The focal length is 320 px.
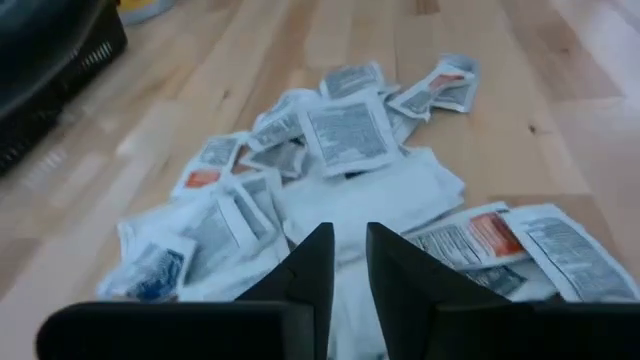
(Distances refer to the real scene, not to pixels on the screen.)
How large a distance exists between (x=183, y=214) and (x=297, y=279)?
0.445 feet

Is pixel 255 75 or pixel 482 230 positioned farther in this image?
pixel 255 75

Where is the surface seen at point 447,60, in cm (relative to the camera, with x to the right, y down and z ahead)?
(9.3, -9.1, 24.0)

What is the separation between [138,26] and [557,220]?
552 mm

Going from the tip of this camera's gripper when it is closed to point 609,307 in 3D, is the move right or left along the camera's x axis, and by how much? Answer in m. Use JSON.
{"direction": "right", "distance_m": 0.021}

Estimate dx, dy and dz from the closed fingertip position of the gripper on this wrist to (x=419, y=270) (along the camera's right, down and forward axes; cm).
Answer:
(1.1, 0.0, -3.8)

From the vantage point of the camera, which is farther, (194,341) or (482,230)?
(482,230)

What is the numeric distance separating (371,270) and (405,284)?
0.027 metres

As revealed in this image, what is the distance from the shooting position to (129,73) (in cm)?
36.0

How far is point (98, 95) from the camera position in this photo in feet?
1.105

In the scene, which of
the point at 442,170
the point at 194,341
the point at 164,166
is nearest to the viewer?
the point at 194,341

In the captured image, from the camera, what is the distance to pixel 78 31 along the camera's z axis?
13.49 inches

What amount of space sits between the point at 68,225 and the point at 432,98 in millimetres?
254

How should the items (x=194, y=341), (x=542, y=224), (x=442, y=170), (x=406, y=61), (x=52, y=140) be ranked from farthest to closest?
(x=52, y=140) > (x=406, y=61) > (x=442, y=170) > (x=542, y=224) > (x=194, y=341)

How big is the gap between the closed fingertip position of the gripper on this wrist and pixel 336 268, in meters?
0.042

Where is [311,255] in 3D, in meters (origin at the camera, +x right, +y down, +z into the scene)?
(-0.003, 0.018, 0.079)

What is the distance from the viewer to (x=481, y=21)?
0.932ft

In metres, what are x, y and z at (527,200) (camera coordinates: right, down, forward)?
(0.100, 0.009, 0.157)

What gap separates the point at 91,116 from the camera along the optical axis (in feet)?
1.012

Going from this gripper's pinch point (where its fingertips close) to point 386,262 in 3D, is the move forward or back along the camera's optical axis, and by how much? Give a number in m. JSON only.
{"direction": "back", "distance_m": 0.027}

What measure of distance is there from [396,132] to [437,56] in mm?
107

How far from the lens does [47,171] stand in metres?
0.259

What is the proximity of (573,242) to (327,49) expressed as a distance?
24.9cm

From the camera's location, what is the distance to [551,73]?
0.218m

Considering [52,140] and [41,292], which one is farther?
[52,140]

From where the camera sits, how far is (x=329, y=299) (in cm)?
8.2

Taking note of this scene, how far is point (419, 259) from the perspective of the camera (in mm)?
77
